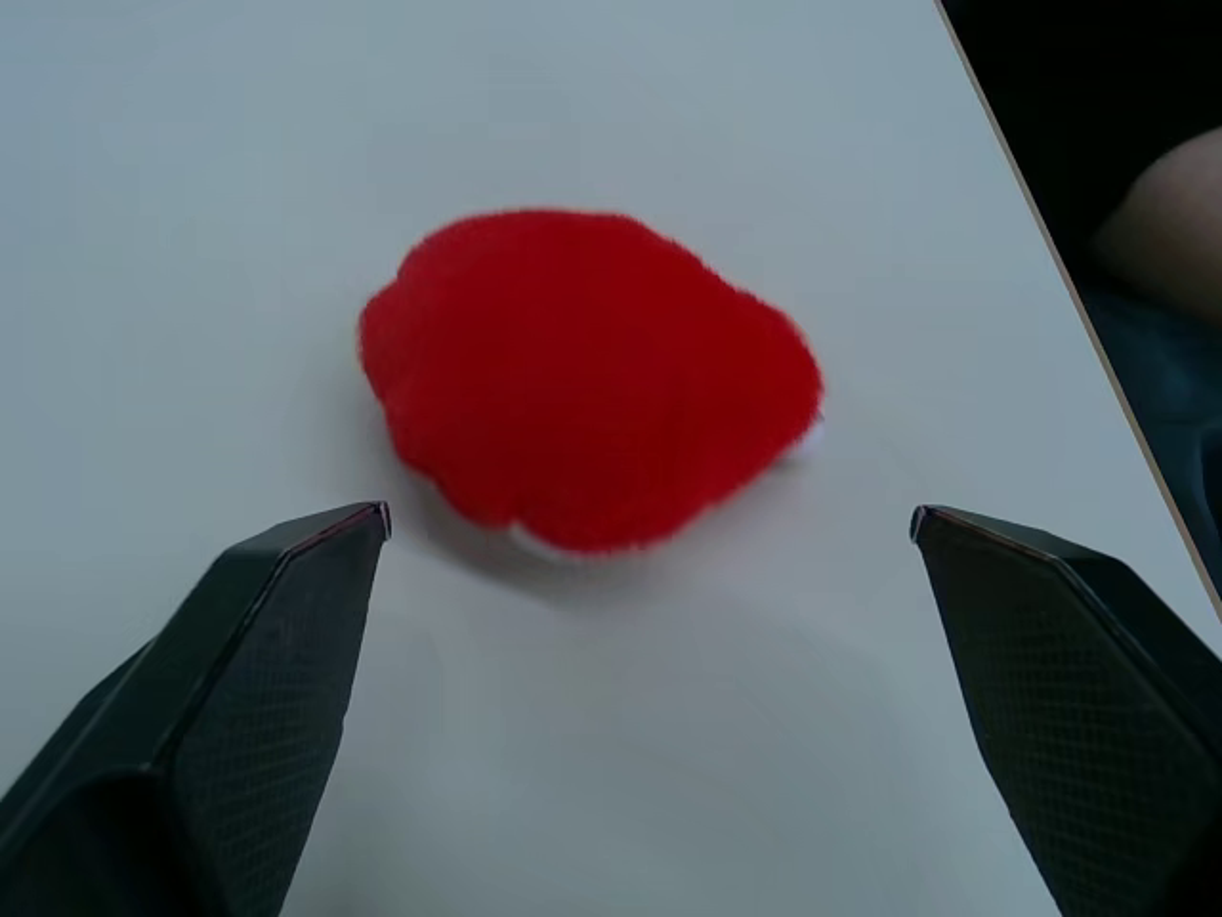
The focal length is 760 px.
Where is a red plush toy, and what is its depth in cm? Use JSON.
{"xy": [583, 383], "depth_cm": 12.4}
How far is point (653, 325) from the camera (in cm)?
13.1
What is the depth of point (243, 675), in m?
0.062
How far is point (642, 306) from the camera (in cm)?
13.3
